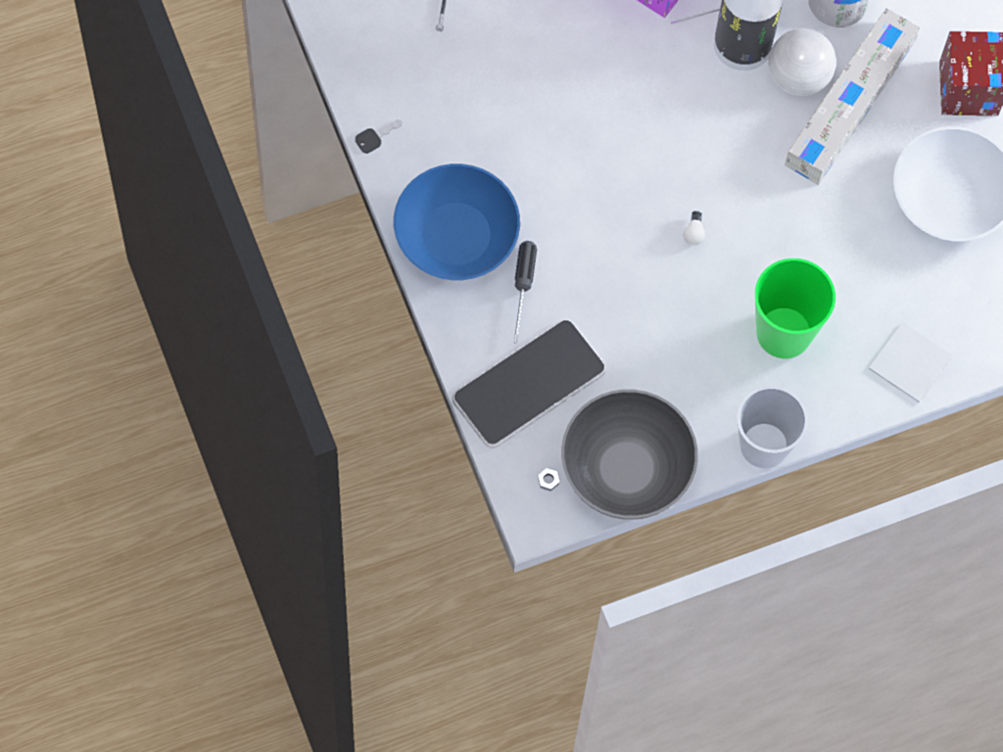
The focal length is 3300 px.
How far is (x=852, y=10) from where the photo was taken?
11.736 ft

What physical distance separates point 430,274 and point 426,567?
3.089 ft

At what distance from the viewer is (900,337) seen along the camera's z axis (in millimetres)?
3488

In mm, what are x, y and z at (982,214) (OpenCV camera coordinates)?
(517, -173, 3538)

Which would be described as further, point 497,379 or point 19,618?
point 19,618

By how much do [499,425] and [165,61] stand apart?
0.665m

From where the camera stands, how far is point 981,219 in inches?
139.13

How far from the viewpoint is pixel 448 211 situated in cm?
352.5

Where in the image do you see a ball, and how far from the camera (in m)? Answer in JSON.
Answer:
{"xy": [802, 62], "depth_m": 3.527}

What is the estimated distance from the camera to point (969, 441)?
4416 mm

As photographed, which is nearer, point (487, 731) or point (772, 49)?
point (772, 49)

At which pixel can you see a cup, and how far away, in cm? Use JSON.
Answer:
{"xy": [770, 425], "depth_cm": 344.9}

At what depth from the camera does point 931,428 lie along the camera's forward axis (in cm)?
442.1

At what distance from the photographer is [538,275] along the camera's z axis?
350.6cm

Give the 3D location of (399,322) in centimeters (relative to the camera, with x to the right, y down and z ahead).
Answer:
(-13.8, -7.2, 445.4)

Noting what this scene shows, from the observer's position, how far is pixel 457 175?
351.6 cm

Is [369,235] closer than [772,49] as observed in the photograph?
No

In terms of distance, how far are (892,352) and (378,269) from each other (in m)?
1.161

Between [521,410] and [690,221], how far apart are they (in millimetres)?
286
